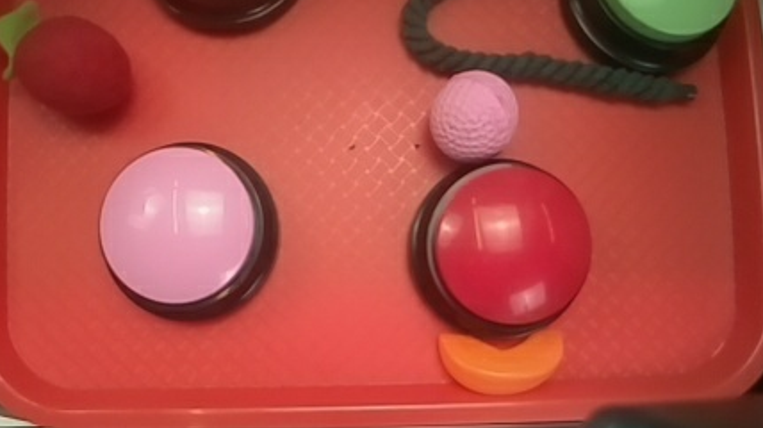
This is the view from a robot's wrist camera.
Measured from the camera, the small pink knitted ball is 26 centimetres away.
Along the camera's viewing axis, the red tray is 29 centimetres out.
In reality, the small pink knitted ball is 4 centimetres wide.
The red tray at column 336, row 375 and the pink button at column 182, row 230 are 10 centimetres apart.
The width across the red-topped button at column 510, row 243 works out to 7 centimetres.
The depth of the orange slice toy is 28 centimetres.
